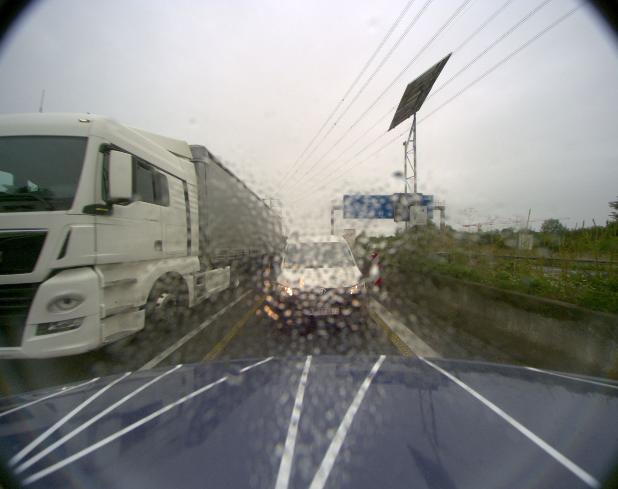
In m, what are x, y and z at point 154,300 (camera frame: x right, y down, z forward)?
(-2.59, 0.89, 3.62)

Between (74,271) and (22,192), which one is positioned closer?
(74,271)

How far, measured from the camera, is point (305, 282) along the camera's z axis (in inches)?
156

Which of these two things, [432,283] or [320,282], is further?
[432,283]

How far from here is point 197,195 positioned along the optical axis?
5239 millimetres

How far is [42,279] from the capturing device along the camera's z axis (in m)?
2.43

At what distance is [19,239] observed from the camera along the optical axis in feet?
7.92

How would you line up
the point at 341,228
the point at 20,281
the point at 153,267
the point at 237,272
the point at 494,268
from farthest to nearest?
the point at 341,228, the point at 237,272, the point at 494,268, the point at 153,267, the point at 20,281

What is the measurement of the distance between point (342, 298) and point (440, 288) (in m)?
2.40

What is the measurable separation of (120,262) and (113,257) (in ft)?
0.39

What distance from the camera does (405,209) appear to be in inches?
327

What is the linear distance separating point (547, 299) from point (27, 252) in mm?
6427

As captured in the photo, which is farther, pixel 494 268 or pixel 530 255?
pixel 494 268

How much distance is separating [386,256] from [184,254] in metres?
7.96

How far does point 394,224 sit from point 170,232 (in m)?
7.33

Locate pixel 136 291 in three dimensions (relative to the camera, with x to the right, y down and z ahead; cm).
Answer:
(-262, 68, 327)

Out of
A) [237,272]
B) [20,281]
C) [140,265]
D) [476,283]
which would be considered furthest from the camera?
[237,272]

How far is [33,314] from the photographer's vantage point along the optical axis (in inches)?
94.6

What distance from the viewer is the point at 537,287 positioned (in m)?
3.29

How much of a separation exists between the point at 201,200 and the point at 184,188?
70cm

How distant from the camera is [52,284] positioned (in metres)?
2.41

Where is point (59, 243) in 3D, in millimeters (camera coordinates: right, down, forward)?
(-2847, -40, 2465)

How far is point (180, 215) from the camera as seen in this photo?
4388 mm
